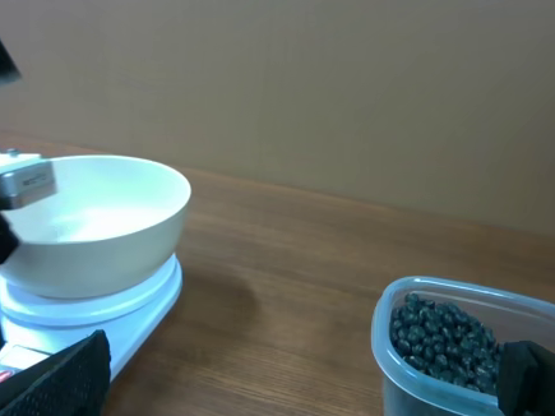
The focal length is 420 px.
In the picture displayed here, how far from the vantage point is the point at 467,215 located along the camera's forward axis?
0.586 meters

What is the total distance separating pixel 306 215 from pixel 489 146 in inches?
10.45

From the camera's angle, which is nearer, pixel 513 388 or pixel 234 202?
pixel 513 388

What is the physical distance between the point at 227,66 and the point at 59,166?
0.970 feet

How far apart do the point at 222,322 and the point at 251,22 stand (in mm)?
409

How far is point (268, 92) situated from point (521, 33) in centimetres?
33.6

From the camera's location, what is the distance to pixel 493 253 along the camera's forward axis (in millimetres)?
509

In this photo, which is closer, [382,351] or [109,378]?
[109,378]

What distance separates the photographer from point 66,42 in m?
0.671

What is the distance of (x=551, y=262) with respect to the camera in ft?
1.637

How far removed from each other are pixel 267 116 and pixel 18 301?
0.405 metres

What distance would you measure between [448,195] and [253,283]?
0.331 meters

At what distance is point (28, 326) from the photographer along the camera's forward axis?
316mm

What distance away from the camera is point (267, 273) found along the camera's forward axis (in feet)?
1.435

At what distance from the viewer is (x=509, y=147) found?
532mm

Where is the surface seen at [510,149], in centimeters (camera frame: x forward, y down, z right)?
(53.3, -7.8, 31.6)

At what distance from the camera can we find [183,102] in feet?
2.144

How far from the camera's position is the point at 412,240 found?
52.5cm

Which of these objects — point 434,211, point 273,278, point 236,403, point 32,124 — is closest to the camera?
point 236,403

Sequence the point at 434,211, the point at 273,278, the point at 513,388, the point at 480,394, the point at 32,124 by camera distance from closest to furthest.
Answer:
the point at 513,388 < the point at 480,394 < the point at 273,278 < the point at 434,211 < the point at 32,124

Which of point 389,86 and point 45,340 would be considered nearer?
point 45,340

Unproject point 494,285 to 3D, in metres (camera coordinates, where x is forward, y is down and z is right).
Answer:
(0.445, 0.087, 0.244)

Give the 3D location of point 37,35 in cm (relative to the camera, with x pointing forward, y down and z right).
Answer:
(68.2, -27.3, -37.7)
